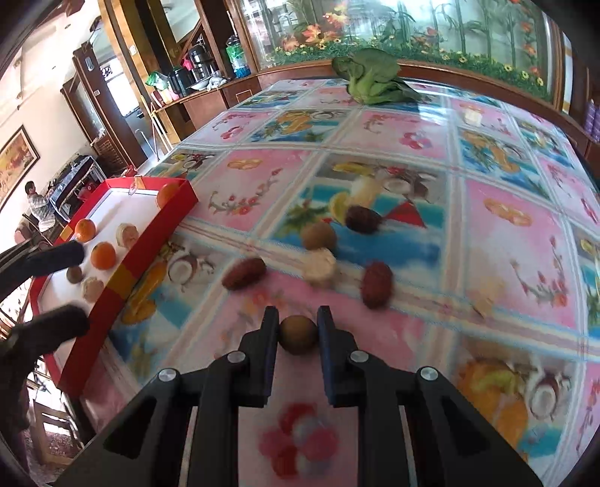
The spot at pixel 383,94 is 1.8 cm above the table.
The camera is 12.7 cm above the table.
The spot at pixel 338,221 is 0.0 cm above the table.
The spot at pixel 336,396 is 4.4 cm above the table.
